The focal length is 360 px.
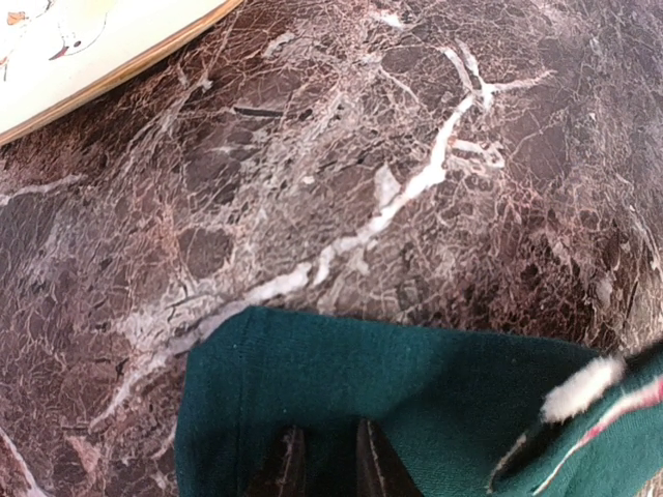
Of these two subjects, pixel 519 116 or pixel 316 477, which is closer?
pixel 316 477

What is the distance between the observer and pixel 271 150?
0.360ft

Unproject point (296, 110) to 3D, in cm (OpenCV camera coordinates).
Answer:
(-0.9, -4.7, 11.3)

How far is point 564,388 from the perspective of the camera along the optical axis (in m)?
0.093

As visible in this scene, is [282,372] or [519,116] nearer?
[282,372]

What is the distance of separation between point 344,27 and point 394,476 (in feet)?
0.475

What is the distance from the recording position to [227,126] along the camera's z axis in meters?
0.111

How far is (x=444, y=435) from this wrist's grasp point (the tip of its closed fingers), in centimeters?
3.4

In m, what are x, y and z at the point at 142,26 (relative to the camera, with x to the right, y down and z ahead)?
(-0.069, -0.086, 0.105)

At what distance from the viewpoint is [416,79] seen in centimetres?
11.7

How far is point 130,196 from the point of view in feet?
0.346

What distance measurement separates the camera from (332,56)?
0.384 ft

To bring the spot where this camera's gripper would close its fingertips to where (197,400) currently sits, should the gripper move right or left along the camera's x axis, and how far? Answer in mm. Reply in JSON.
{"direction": "left", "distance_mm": 37}

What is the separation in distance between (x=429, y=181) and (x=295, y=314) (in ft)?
0.195

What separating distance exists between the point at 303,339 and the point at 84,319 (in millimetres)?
74

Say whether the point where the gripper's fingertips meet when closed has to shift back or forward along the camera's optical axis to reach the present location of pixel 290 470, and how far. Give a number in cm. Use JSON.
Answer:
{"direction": "back", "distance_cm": 2.2}

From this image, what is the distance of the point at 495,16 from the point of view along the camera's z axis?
0.126 m

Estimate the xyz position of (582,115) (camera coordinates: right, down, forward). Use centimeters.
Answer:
(11.4, -5.9, 12.0)

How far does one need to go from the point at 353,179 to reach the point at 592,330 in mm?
105

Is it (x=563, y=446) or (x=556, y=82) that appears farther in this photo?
(x=556, y=82)

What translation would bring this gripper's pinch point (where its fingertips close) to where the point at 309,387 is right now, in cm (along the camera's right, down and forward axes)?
(-0.6, -1.4, 0.2)

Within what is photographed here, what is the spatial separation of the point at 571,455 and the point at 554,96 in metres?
0.140

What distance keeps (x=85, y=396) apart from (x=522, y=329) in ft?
0.486

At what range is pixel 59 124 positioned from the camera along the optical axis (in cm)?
10.9

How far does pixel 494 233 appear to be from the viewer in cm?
10.9
